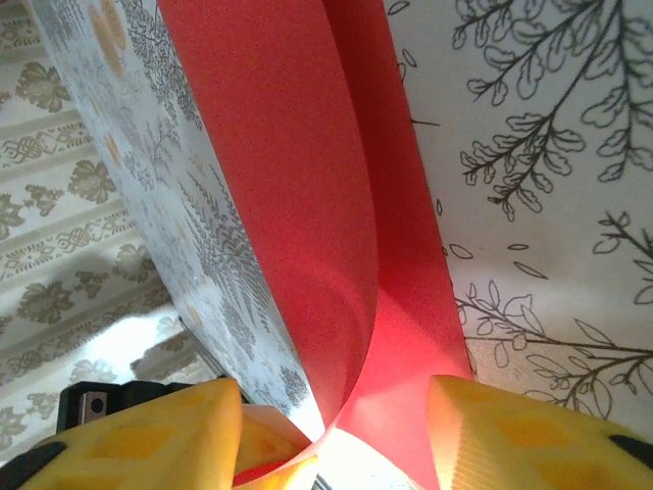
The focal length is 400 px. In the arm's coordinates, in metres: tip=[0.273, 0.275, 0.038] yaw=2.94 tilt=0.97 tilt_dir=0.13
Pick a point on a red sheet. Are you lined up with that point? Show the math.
Red sheet: pixel (293, 79)
Going straight down, the gripper lands at: (414, 339)
Offset right in the picture ≈ -0.046 m
Offset up in the picture ≈ 0.056 m
Picture right, in the arm's axes = (cos(yaw), sin(yaw)) = (cos(2.94), sin(2.94)) = (-0.980, 0.200)
Picture up, in the arm's axes = (-sin(yaw), cos(yaw)) = (-0.200, -0.980)
Move = offset right · picture right + offset up · picture up = -0.046 · (-0.980, 0.200) + 0.056 · (-0.200, -0.980) = (0.034, -0.064) m
Goal = tip + move = (0.273, 0.275) + (0.034, -0.064) = (0.307, 0.211) m
Length of the move = √(0.034² + (-0.064)²) = 0.072 m
Lined up (within 0.02 m)? 0.072 ≥ 0.02, so no
